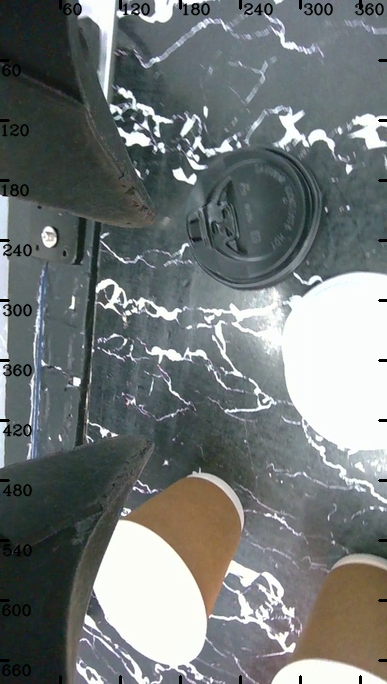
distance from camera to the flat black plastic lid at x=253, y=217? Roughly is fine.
22 cm
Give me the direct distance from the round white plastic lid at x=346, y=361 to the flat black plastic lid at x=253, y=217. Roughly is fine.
10 cm
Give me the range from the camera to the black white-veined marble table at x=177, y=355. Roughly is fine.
28 cm
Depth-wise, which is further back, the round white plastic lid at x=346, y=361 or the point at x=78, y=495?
the round white plastic lid at x=346, y=361
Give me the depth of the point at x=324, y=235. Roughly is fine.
21 cm
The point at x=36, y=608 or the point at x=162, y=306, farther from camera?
the point at x=162, y=306
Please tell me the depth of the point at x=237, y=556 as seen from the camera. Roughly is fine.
28 cm
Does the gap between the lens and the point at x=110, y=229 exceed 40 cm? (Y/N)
N
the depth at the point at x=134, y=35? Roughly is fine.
26 cm
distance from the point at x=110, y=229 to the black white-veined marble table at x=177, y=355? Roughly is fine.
12 cm
